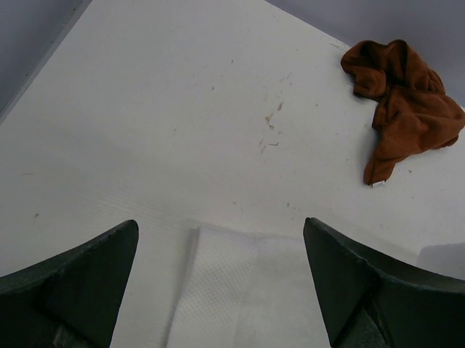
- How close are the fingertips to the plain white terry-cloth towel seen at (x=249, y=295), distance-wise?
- 225 mm
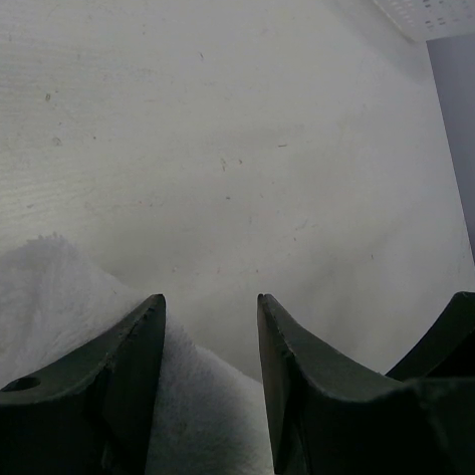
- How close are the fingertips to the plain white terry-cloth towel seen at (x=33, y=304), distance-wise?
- 69 mm
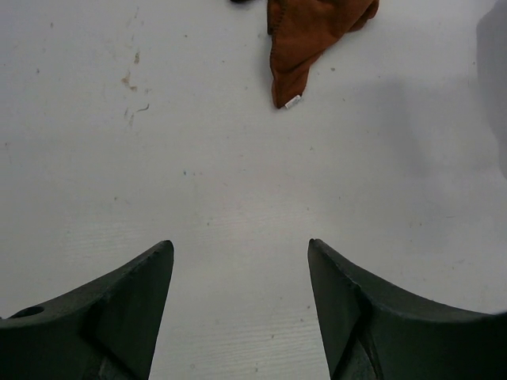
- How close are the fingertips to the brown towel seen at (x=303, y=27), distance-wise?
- 345 mm
